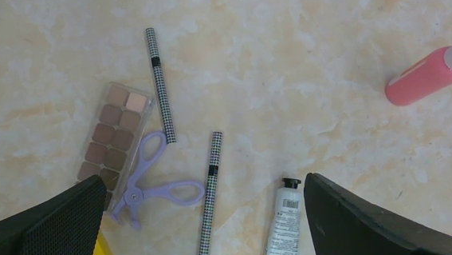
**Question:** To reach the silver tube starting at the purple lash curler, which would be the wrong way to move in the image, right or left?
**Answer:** left

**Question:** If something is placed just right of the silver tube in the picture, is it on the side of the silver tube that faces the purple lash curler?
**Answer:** no

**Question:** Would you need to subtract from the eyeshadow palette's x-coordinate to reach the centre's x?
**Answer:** no

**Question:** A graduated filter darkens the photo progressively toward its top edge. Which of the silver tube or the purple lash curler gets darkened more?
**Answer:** the purple lash curler

